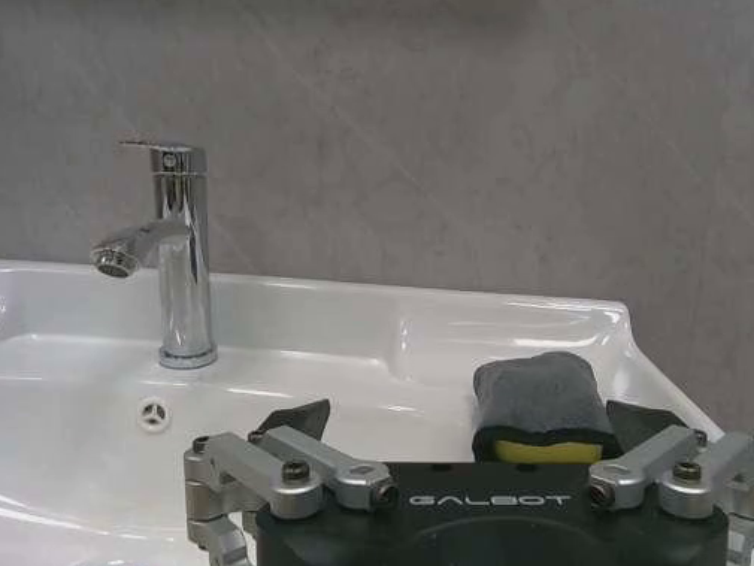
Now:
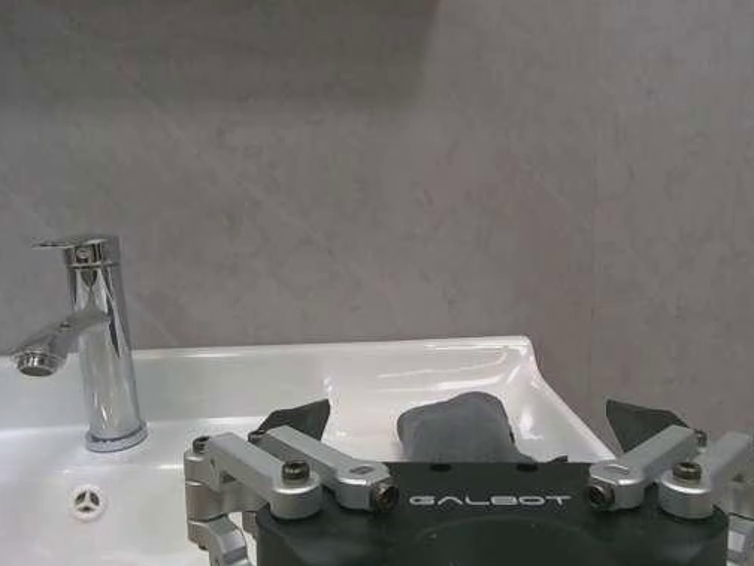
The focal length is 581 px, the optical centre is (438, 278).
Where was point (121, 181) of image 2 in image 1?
[214, 97]
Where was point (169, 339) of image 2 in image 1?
[247, 266]
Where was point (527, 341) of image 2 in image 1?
[623, 307]
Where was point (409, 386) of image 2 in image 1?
[490, 339]
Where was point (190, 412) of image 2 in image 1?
[260, 342]
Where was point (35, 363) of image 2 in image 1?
[112, 262]
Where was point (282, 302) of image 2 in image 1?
[365, 238]
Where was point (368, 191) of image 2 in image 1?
[465, 127]
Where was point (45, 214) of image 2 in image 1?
[139, 126]
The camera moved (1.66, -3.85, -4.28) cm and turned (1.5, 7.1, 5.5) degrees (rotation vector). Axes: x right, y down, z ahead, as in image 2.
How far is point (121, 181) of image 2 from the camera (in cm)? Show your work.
Same point in image 1: (214, 97)
Lens distortion: small
Without the rotation = (214, 97) rotated by (-1.5, -7.1, -5.5) degrees = (112, 130)
Disparity in y = 130 - 181 = -51 px
Pixels from centre = 130 - 278 = -148 px
Depth = (focal length * move down - pixels from centre * move ahead) / disparity = (581 * (-3.85) - (-148) * (-4.28)) / (-51) = (-2236.85 - 633.44) / (-51) = -2870.29 / (-51) = 56.3 cm
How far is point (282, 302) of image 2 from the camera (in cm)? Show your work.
Same point in image 1: (365, 238)
Lens distortion: small
Without the rotation = (365, 238) rotated by (-1.5, -7.1, -5.5) degrees = (288, 263)
Disparity in y = 263 - 302 = -39 px
Pixels from centre = 263 - 278 = -15 px
Depth = (focal length * move down - pixels from centre * move ahead) / disparity = (581 * (-3.85) - (-15) * (-4.28)) / (-39) = (-2236.85 - 64.2) / (-39) = -2301.05 / (-39) = 59.0 cm
